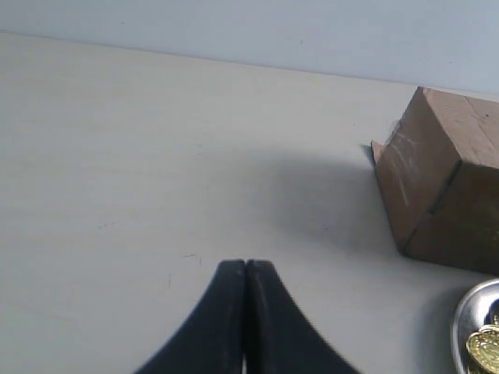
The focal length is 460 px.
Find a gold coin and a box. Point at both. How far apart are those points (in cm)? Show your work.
Gold coin: at (494, 355), depth ≈ 32.2 cm
Box: at (460, 168), depth ≈ 34.8 cm
Gap in the image plane ≈ 13.0 cm
Depth gap = 34.8 - 32.2 = 2.6 cm
Total distance = √(gap in the image plane² + depth gap²) = √(13.0² + 2.6²) = 13.3 cm
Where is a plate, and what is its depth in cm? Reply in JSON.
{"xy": [474, 306], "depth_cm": 36.0}
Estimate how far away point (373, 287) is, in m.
0.368
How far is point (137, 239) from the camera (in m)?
0.359
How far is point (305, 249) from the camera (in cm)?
38.6
